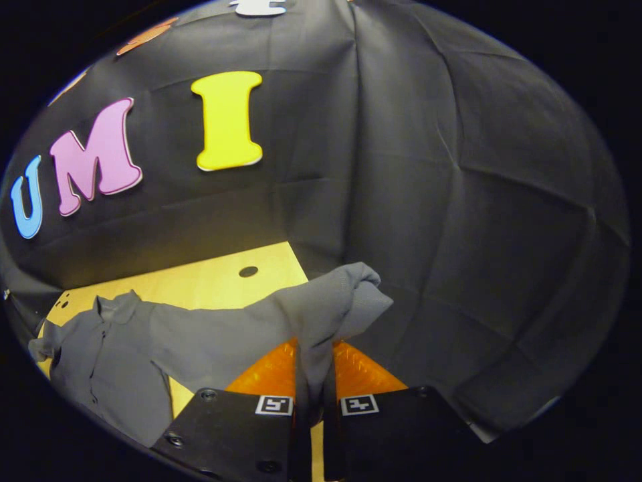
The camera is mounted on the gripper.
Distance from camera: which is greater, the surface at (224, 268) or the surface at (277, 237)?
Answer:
The surface at (277, 237).
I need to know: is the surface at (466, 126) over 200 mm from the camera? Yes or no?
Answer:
Yes.
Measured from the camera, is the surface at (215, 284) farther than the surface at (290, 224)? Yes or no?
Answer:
No.
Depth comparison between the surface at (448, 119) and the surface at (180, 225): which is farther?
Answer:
The surface at (180, 225).
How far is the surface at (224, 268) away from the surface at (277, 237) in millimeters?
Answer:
199 mm.
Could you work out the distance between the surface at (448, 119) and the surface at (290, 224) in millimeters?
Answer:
554 mm.
